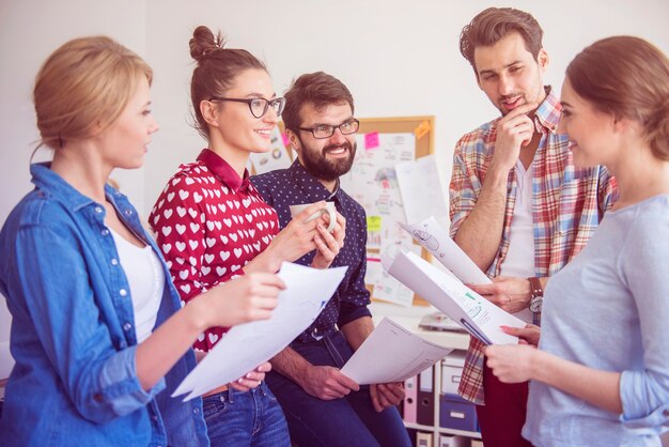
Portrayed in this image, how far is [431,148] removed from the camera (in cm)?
287

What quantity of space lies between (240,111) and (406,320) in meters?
1.61

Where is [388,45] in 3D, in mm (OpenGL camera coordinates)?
(261, 860, -2920)

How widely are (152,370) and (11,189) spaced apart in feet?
6.16

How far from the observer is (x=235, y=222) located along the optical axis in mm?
1444

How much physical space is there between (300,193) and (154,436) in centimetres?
119

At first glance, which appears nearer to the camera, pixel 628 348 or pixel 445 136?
pixel 628 348

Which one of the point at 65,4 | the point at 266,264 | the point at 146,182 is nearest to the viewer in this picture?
the point at 266,264

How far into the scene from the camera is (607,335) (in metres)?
1.01

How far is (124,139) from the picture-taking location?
1005 millimetres

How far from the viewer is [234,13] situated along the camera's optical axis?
10.4 feet

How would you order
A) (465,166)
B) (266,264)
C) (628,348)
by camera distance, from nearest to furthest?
(628,348) < (266,264) < (465,166)

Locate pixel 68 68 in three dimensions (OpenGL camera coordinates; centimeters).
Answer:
(-42, 24, -95)

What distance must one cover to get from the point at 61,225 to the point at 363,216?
4.68 ft

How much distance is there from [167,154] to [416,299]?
154 centimetres

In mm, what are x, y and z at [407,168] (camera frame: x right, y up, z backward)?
(354, 266, -2922)

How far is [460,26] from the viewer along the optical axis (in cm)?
279

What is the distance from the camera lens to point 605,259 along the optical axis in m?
1.00

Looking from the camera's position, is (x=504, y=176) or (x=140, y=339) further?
(x=504, y=176)

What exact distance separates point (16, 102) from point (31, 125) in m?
0.11

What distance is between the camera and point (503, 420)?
1.48 m

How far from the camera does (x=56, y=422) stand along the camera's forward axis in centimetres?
90
